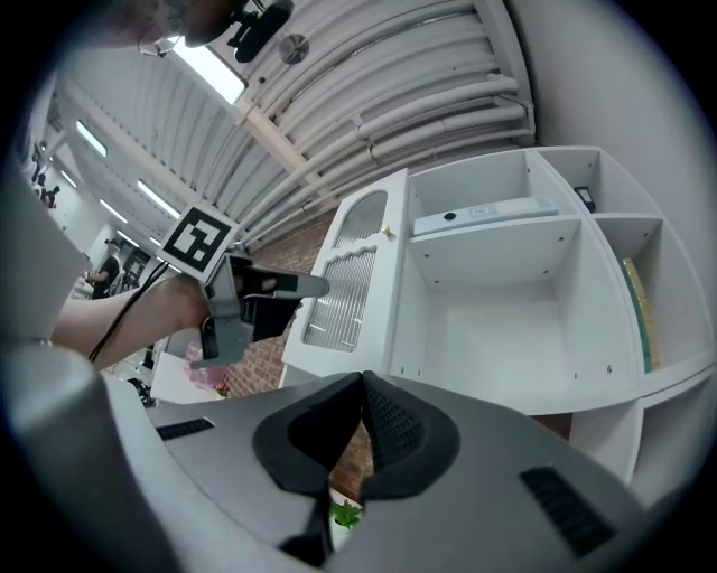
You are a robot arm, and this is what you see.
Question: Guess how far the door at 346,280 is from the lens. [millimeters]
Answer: 462

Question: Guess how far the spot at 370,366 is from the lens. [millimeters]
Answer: 287

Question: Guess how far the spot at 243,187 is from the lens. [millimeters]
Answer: 2074

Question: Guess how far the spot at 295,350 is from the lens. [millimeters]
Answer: 411

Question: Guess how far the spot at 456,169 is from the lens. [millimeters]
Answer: 494

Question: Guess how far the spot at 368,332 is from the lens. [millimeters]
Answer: 325

